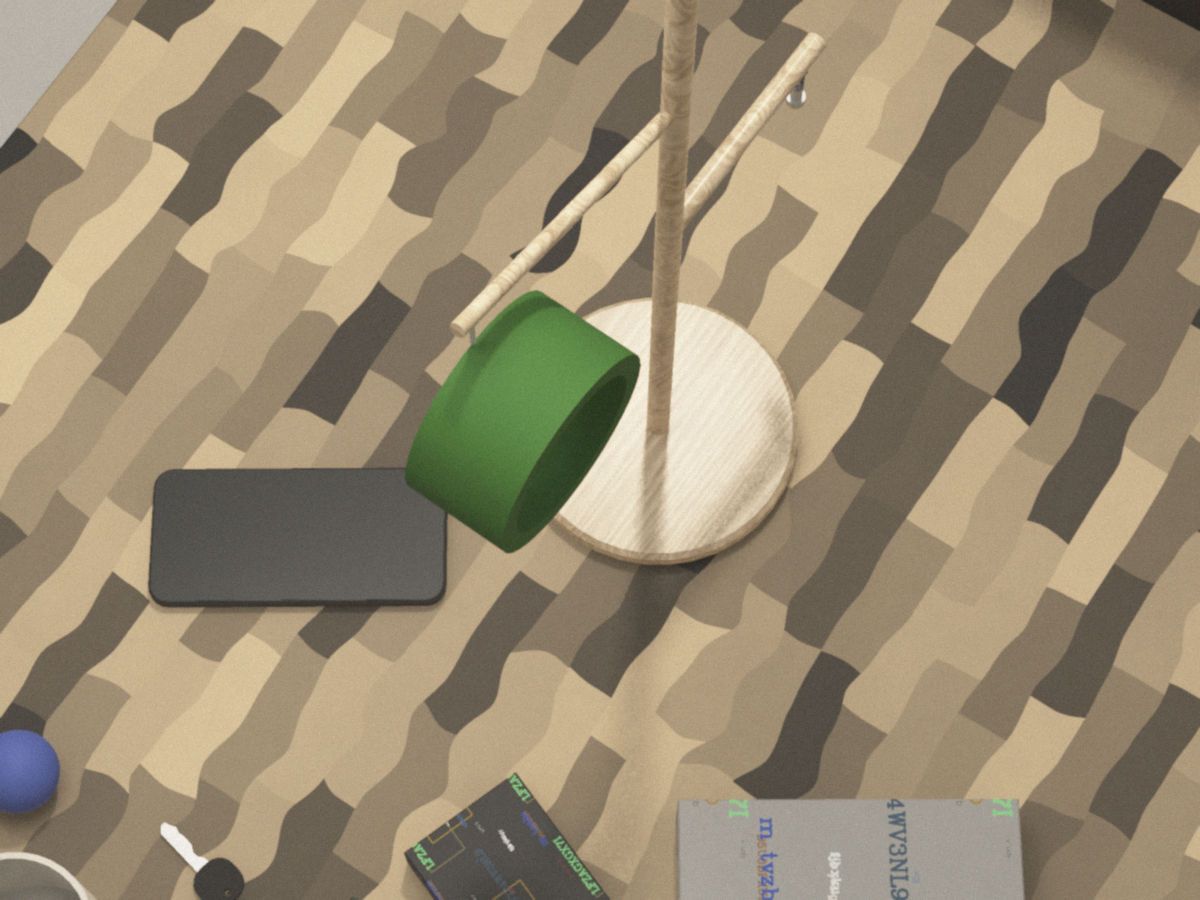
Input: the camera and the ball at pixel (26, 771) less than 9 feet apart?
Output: Yep
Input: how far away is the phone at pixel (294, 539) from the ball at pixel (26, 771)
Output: Roughly 0.6 feet
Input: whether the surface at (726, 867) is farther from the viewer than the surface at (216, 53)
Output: Nope
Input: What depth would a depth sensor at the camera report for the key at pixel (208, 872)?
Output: Roughly 4.4 feet
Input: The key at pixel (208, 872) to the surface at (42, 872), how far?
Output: Roughly 0.3 feet
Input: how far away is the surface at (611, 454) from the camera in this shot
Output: Roughly 4.6 feet
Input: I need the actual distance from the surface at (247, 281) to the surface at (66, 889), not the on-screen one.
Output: Roughly 1.2 feet
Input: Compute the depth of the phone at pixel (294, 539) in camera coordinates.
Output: Roughly 4.6 feet
